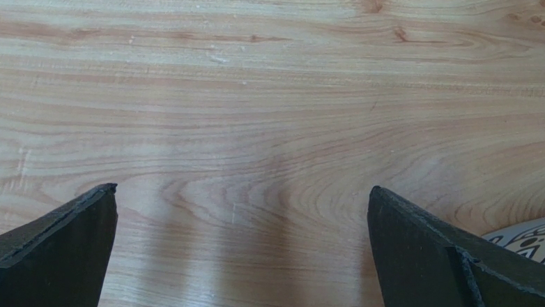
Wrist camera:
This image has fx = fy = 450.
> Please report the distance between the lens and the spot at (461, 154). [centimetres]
23.2 cm
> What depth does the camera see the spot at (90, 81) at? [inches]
9.1 in
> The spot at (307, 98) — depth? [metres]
0.234 m
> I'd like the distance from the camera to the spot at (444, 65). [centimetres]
23.8 cm
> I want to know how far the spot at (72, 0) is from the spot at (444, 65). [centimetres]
20.2 cm
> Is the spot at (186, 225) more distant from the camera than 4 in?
yes
